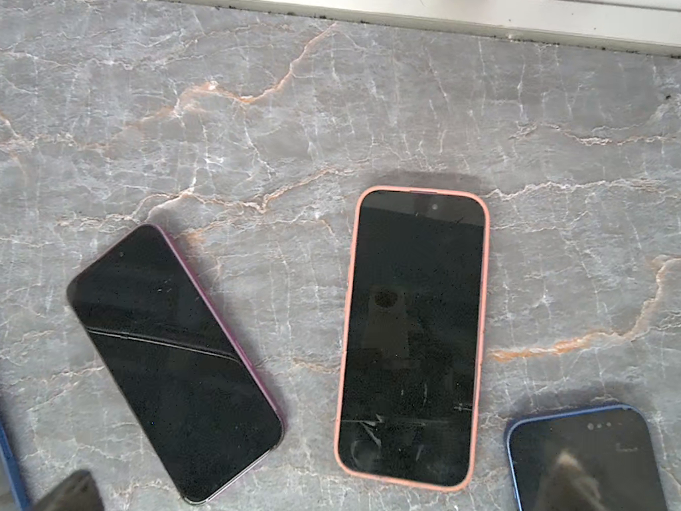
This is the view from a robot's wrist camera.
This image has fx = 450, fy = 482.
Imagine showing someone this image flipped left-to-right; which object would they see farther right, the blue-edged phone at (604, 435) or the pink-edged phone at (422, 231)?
The pink-edged phone
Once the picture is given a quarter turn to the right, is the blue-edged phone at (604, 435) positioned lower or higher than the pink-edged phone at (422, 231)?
Lower
